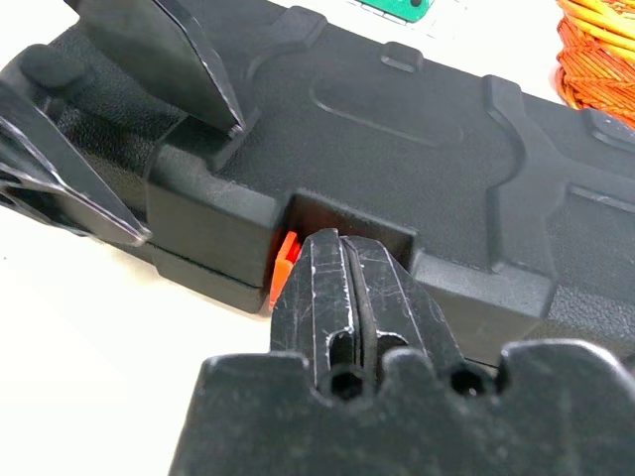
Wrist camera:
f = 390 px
- Am I right that the surface at (255, 267) is closer to the camera than the surface at (535, 117), or not? True or false?
- true
- If I'm looking through this camera, how far away is the orange latch at (284, 259)? A rough figure will do. Answer in a sentence.
- The orange latch at (284, 259) sits 112mm from the camera.
- Looking at this photo, what's the depth of the surface at (210, 231)? A rough figure will do. Answer in a sentence.
- The depth of the surface at (210, 231) is 113mm.
- How far does the camera sit from the surface at (579, 37)? A rough figure will do. Answer in a sentence.
- The estimated depth of the surface at (579, 37) from the camera is 329mm.
